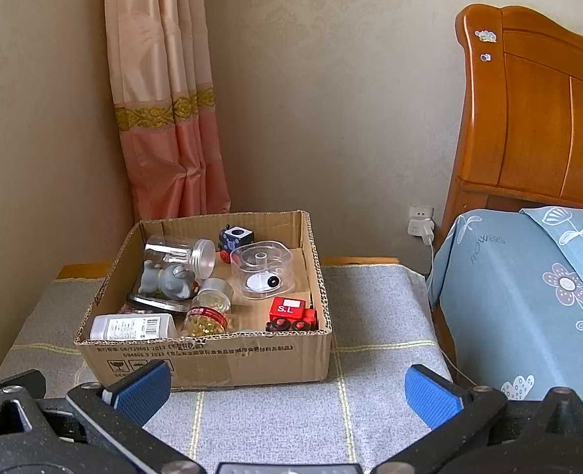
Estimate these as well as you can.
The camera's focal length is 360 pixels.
Question: Estimate the distance between the camera and the cardboard box at pixel (214, 361). Reply in plain English. If it isn't there, say unknown.
Answer: Around 12.4 in.

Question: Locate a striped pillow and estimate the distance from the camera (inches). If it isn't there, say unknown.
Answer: unknown

